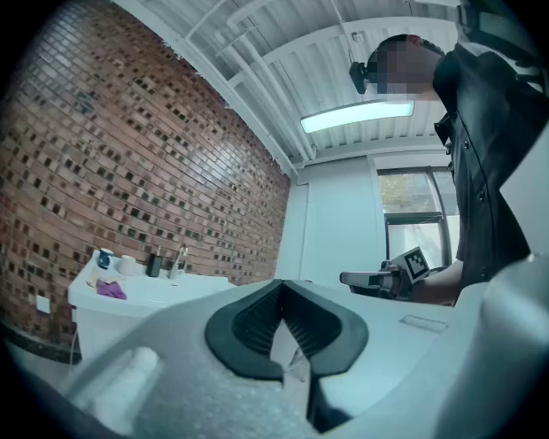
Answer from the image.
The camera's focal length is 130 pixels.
Estimate depth: the point at column 243, row 130.
(A) 2.35 m
(B) 4.11 m
(C) 1.34 m
(C)
What is the depth value of the point at column 346, row 161?
(A) 0.71 m
(B) 1.15 m
(C) 1.85 m
(D) 2.98 m
(C)
What is the depth separation between the point at column 222, row 165 and the point at column 365, row 150, the farther of the two?
(A) 1.44 m
(B) 0.46 m
(C) 0.81 m
(B)
Can you tell how far the point at column 387, row 204 is from the camera?
(A) 1.59 m
(B) 0.78 m
(A)
Depth to the point at column 199, row 157, please.
(A) 1.35 m
(B) 0.95 m
(B)
The point at column 177, row 204 is how far from the camera?
(A) 1.46 m
(B) 0.47 m
(C) 2.57 m
(D) 0.83 m
(D)
Could you work out the distance between the point at column 177, row 204 and the point at column 199, row 157?
(A) 0.41 m
(B) 0.23 m
(C) 0.75 m
(A)
